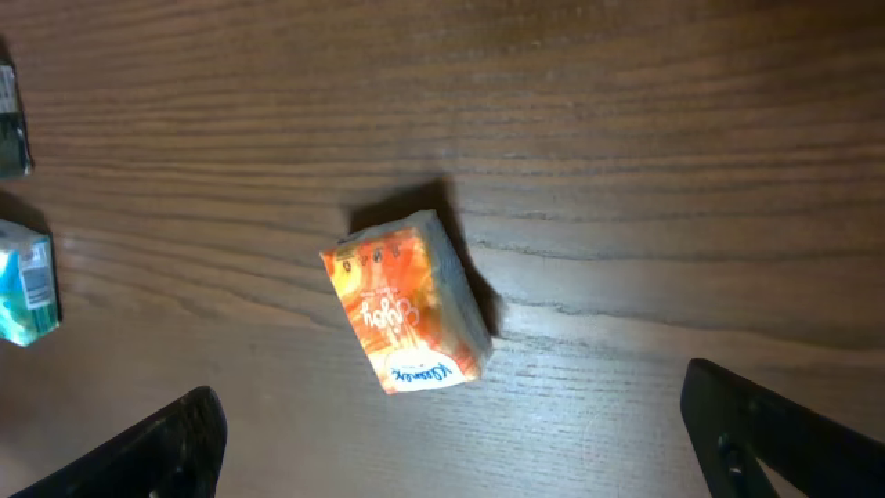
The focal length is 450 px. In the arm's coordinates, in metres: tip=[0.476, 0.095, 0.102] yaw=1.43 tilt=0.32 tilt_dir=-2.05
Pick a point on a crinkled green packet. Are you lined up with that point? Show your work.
Crinkled green packet: pixel (29, 305)
Spot straight below the gripper: (514, 251)
Gap right in the image ≈ -0.305 m
Gap up in the image ≈ -0.065 m
Image right, in the arm's axes = (cos(yaw), sin(yaw)) = (cos(1.43), sin(1.43)) = (0.140, 0.990)
Image up, in the arm's axes = (-sin(yaw), cos(yaw)) = (-0.990, 0.140)
Move = gap right × image right + gap up × image up = -0.305 × (0.140, 0.990) + (-0.065) × (-0.990, 0.140) = (0.022, -0.311) m
Goal = tip + move = (0.476, 0.095) + (0.022, -0.311) = (0.498, -0.216) m
Length of the move = √(0.022² + (-0.311)²) = 0.312 m
Lined up (within 0.02 m)? 0.312 ≥ 0.02, so no
